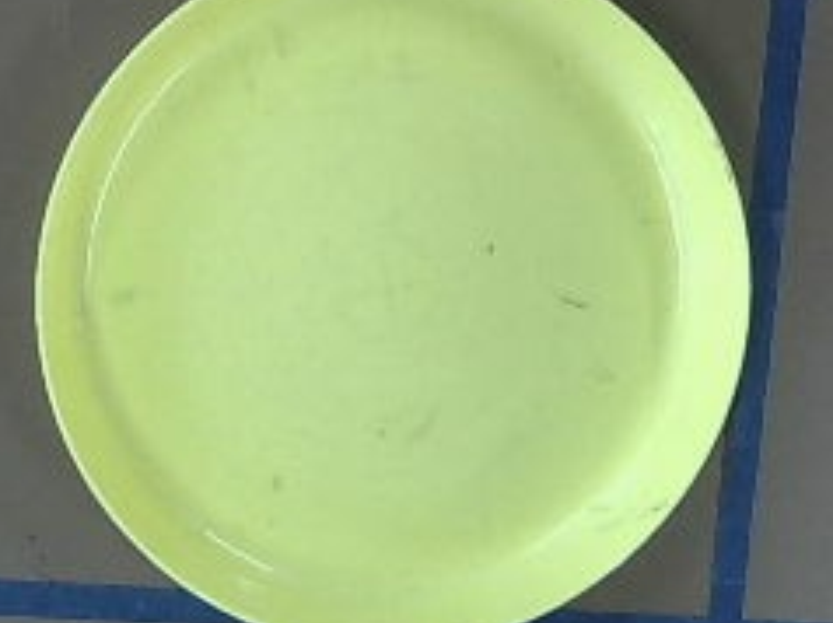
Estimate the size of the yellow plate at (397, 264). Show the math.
Actual size ≈ 18.5 cm
Edges: (139, 545), (646, 37)
Size in pixels = √((646 − 139)² + (545 − 37)²) = 718 px
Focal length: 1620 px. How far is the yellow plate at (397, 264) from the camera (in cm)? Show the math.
Distance from the camera = focal length × actual size ÷ size in pixels = 1620 × 18.5 ÷ 718 = 41.7 cm
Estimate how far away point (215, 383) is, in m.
0.426
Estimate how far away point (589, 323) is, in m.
0.434
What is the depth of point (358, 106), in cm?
42.3
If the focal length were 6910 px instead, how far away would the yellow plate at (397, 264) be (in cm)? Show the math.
Distance from the camera = focal length × actual size ÷ size in pixels = 6910 × 18.5 ÷ 718 = 178.0 cm
